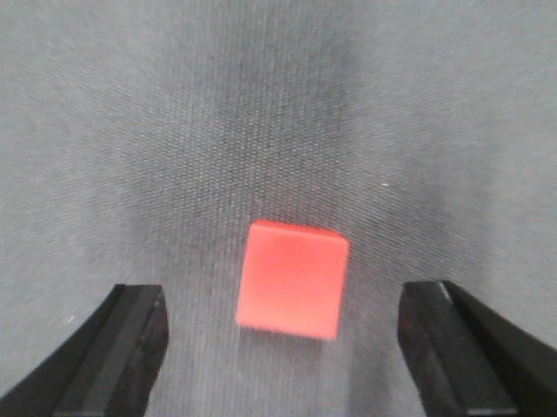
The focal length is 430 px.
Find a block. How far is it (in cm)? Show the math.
Pixel: (292, 278)
Edge pixels: (241, 272), (343, 286)
Span in pixels = √((343 − 241)² + (286 − 272)²) = 103 px
True span ≈ 3.5 cm
Depth = focal length × true span ÷ span in pixels = 430 × 3.5 ÷ 103 = 14.6 cm
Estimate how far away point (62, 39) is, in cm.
17.9
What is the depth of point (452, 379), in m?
0.079
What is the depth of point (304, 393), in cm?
18.1
